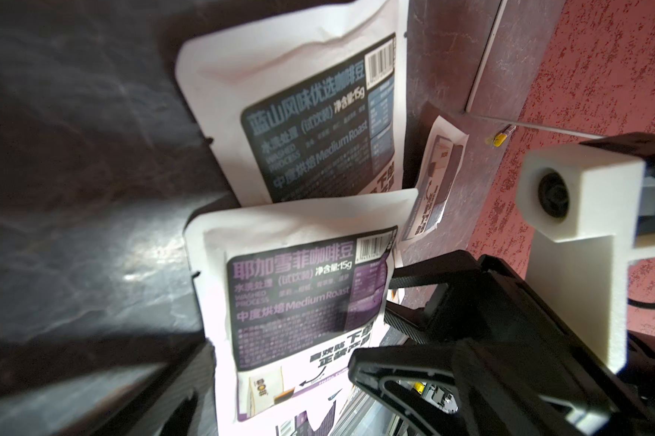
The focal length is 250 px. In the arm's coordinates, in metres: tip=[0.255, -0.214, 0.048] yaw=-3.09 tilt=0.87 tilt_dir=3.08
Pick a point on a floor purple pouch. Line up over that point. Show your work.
Floor purple pouch: pixel (308, 299)
Spot straight below the gripper: (297, 320)
Offset right in the image ≈ 0.006 m
Offset up in the image ≈ 0.007 m
Image right, in the arm's axes = (cos(yaw), sin(yaw)) = (cos(-3.09), sin(-3.09)) = (-0.999, -0.052)
Image up, in the arm's axes = (-sin(yaw), cos(yaw)) = (0.052, -0.999)
Move = offset right · image right + offset up · image up = 0.006 · (-0.999, -0.052) + 0.007 · (0.052, -0.999) = (-0.006, -0.007) m
New position = tip + move = (0.255, -0.214) + (-0.006, -0.007) = (0.249, -0.221) m
Length of the move = √((-0.006)² + (-0.007)²) = 0.009 m
Lined up before the move (within 0.02 m)? 0.009 < 0.02, so yes
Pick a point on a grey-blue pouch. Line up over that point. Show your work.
Grey-blue pouch: pixel (308, 125)
Spot straight below the gripper: (297, 320)
Offset right in the image ≈ 0.021 m
Offset up in the image ≈ 0.070 m
Image right, in the arm's axes = (cos(yaw), sin(yaw)) = (cos(-3.09), sin(-3.09)) = (-0.999, -0.052)
Image up, in the arm's axes = (-sin(yaw), cos(yaw)) = (0.052, -0.999)
Move = offset right · image right + offset up · image up = 0.021 · (-0.999, -0.052) + 0.070 · (0.052, -0.999) = (-0.017, -0.071) m
New position = tip + move = (0.255, -0.214) + (-0.017, -0.071) = (0.238, -0.285) m
Length of the move = √((-0.017)² + (-0.071)²) = 0.073 m
Lined up before the move (within 0.02 m)? 0.073 ≥ 0.02, so no
